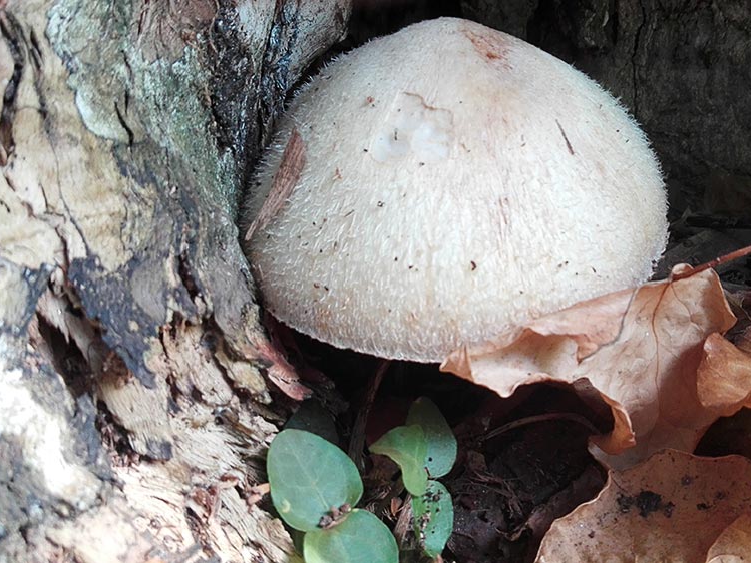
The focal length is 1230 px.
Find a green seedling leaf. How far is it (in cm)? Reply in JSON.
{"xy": [309, 478], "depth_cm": 28.4}
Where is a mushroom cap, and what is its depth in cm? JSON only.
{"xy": [449, 195], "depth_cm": 27.8}
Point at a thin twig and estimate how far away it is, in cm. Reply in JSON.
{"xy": [541, 419], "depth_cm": 31.9}
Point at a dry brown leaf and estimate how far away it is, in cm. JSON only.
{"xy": [618, 361], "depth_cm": 28.7}
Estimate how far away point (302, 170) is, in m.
0.295
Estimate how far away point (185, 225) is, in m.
0.281
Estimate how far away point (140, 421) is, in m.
0.273
